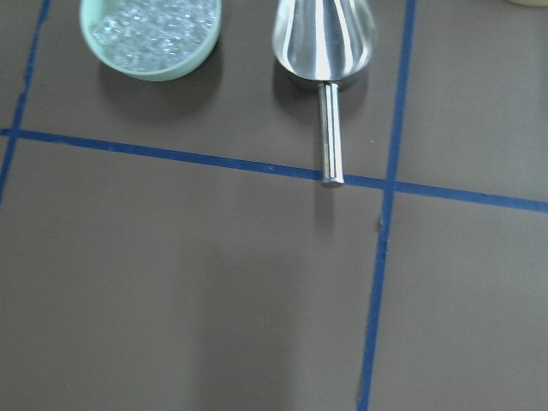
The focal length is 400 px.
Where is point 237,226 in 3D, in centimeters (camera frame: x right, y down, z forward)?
(-3.7, 2.2, 39.3)

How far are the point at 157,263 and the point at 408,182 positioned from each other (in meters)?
0.258

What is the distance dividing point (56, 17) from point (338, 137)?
1.148 feet

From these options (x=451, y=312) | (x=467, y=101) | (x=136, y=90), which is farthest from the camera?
(x=136, y=90)

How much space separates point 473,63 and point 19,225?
493 millimetres

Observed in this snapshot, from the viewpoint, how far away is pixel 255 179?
0.397 metres

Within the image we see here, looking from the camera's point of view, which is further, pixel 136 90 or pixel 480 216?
pixel 136 90

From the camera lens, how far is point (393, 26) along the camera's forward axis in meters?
0.406

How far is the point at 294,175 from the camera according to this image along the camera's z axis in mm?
394

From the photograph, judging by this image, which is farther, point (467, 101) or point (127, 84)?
point (127, 84)

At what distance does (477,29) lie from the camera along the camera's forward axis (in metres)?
0.399

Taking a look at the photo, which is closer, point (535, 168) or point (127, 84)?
point (535, 168)

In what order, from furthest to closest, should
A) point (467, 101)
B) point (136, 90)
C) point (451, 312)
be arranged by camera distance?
point (136, 90)
point (467, 101)
point (451, 312)

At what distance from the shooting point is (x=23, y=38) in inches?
17.35

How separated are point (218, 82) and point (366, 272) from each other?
24.4 cm

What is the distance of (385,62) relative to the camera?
40.1 cm

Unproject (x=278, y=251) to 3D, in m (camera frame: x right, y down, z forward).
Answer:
(0.003, 0.046, 0.386)

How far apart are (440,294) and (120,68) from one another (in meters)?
0.363

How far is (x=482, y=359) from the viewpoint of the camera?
35.8 centimetres

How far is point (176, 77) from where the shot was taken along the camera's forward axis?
0.390 metres

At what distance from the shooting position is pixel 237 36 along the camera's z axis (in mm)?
419

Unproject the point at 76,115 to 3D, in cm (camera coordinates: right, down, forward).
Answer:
(-21.2, -9.5, 42.3)

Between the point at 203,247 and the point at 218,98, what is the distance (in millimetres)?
154
